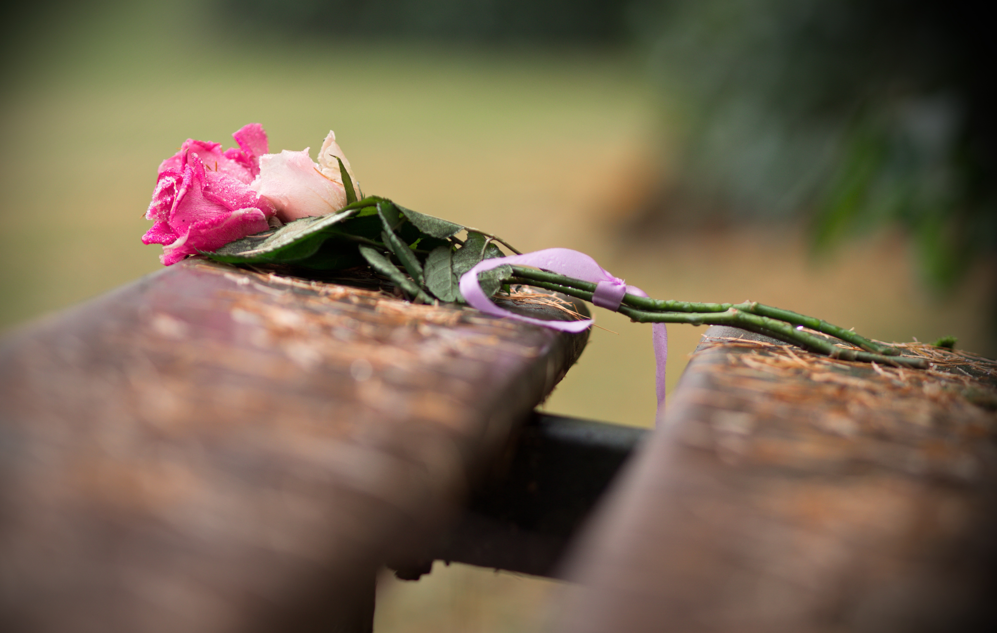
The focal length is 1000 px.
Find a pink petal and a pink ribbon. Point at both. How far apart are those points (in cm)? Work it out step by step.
Pink petal: pixel (214, 233), depth: about 44.7 cm
Pink ribbon: pixel (575, 270), depth: about 45.5 cm
Offset in the image plane: about 16.2 cm
Depth offset = 45.5 - 44.7 = 0.8 cm
Straight-line distance = sqrt(offset in the image plane^2 + depth offset^2) = sqrt(16.2^2 + 0.8^2) = 16.2 cm
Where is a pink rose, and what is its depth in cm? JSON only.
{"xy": [208, 196], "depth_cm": 45.0}
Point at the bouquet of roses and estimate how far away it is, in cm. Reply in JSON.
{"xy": [418, 243], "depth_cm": 46.4}
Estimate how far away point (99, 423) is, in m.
0.32
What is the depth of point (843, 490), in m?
0.32
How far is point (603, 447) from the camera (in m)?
0.39
